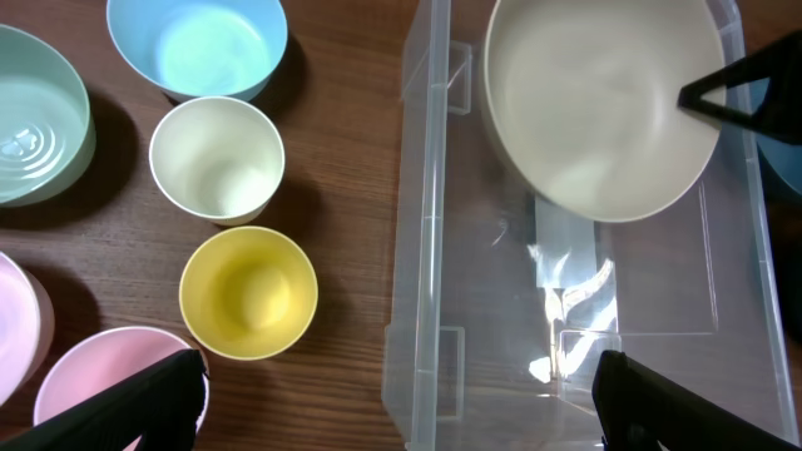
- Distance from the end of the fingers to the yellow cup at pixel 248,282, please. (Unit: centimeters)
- 24.4 cm
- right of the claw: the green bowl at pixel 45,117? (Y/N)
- N
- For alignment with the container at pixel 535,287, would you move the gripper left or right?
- right
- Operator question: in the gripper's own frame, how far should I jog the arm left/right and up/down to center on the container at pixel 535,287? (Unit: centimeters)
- 12.6 cm to the right / 14.9 cm down
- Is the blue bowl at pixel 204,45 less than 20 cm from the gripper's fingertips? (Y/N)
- N
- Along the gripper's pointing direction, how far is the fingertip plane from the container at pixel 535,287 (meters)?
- 0.251 m
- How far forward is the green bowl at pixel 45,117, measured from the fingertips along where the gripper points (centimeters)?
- 22.4 cm
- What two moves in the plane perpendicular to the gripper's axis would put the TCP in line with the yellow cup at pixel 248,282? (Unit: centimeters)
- 11.7 cm to the left / 10.2 cm down
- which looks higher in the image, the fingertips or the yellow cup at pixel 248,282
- the yellow cup at pixel 248,282
